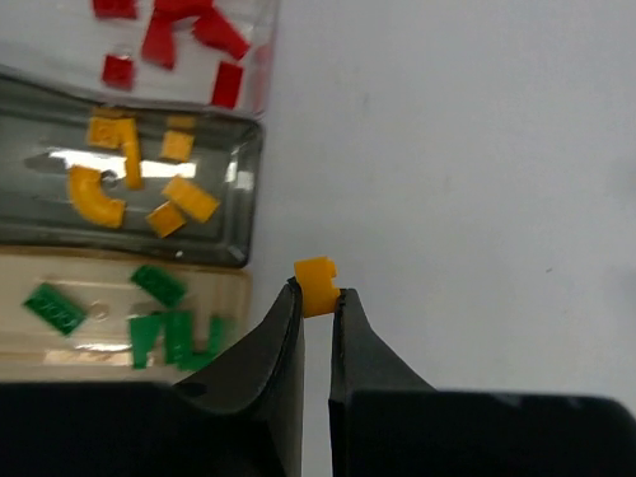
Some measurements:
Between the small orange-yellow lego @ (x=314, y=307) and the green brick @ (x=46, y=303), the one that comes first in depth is the small orange-yellow lego.
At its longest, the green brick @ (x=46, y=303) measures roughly 0.031 m.
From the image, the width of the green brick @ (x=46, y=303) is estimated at 0.018 m.
